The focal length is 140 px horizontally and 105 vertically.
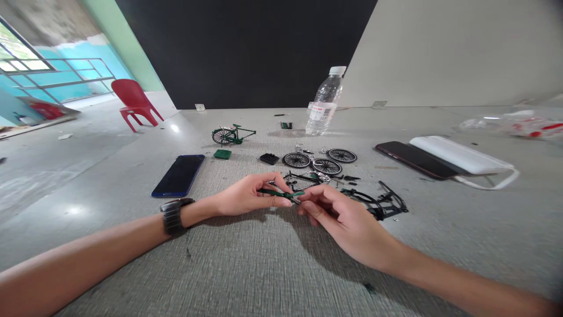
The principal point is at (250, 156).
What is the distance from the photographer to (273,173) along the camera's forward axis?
0.216m

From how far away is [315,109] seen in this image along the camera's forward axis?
0.385m

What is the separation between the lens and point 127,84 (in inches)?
70.13

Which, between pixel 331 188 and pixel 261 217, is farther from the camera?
pixel 261 217

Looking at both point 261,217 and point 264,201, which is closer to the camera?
point 264,201

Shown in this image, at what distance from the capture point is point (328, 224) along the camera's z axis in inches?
7.00

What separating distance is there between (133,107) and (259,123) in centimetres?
232.0

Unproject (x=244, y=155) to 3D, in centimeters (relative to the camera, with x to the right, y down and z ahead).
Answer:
(-1.7, -0.4, 38.0)

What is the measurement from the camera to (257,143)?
42.6 cm

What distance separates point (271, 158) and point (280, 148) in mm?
76

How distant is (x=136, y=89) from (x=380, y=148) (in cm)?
266.0

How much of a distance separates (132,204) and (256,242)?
255 mm

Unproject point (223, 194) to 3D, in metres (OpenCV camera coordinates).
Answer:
(-0.043, 0.079, 0.212)

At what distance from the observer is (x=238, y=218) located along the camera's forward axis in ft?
0.767

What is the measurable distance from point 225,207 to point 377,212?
0.250 metres

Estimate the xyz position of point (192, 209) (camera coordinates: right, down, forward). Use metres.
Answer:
(-0.087, 0.105, 0.201)

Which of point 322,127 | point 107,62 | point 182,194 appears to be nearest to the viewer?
point 182,194

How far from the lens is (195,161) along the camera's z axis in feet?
1.159

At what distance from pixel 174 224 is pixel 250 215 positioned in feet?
0.383

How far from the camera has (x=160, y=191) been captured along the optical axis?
0.927 ft

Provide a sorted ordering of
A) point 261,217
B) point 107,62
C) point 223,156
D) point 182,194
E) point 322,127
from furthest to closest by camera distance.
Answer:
point 107,62, point 322,127, point 223,156, point 182,194, point 261,217

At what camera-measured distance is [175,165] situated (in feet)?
1.123
